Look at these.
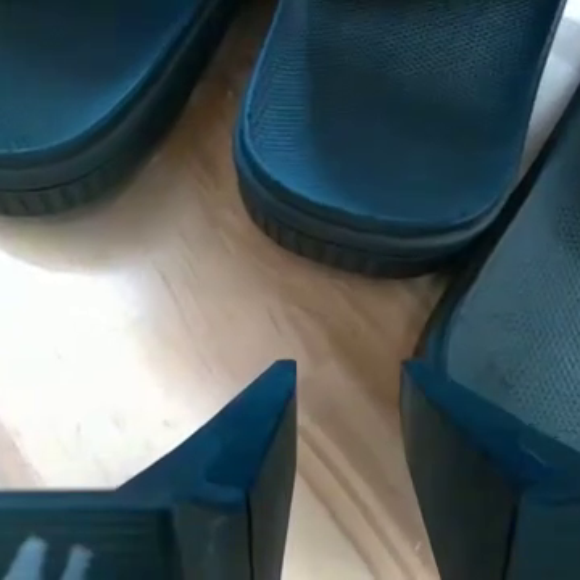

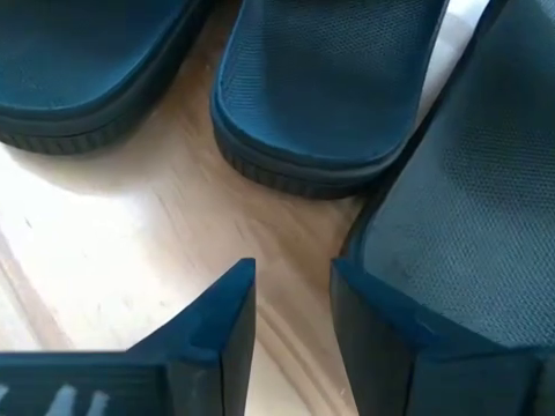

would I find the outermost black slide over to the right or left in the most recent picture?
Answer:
left
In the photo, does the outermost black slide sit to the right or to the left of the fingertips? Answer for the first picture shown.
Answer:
left
